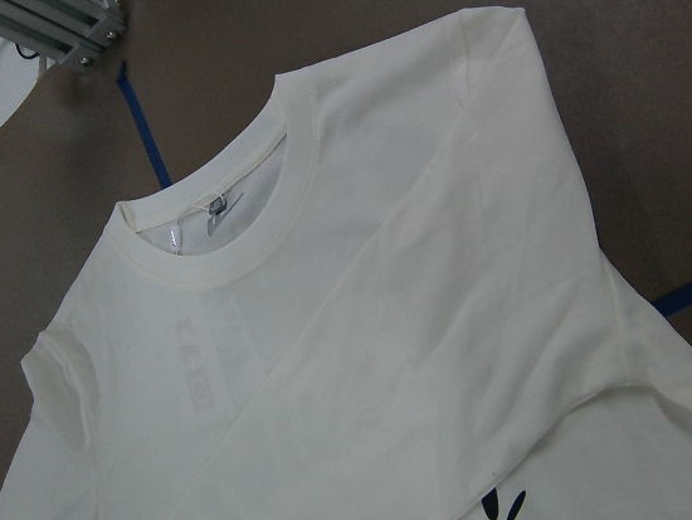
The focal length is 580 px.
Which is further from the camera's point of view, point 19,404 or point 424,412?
point 19,404

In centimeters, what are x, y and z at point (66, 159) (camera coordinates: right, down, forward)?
(-23.9, -8.6, 50.2)

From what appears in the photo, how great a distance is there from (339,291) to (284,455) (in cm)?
11.3

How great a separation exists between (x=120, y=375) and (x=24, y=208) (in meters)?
0.188

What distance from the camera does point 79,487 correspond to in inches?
18.26

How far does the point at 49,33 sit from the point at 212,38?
0.411 feet

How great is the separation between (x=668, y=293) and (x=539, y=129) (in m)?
0.110

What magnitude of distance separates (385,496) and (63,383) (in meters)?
0.293

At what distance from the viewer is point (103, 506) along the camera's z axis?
0.450 meters

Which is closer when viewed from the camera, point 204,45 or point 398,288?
point 398,288

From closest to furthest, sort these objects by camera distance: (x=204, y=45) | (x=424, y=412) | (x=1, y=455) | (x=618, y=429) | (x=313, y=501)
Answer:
(x=618, y=429), (x=424, y=412), (x=313, y=501), (x=204, y=45), (x=1, y=455)

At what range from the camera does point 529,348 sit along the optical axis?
31.1 cm

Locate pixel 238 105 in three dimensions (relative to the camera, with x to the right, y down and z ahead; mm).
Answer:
(-78, -112, 423)

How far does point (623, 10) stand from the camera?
311 mm

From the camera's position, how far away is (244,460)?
1.292ft

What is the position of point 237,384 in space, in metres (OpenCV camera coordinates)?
(-0.075, 0.086, 0.403)

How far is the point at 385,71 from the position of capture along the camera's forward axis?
0.371 meters

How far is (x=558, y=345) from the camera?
301 mm

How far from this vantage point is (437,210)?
0.348 meters

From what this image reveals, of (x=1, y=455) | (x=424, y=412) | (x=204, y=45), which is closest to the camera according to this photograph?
(x=424, y=412)

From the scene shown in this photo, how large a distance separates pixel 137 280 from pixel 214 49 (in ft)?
0.605

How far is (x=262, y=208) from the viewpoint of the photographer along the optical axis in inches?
16.02
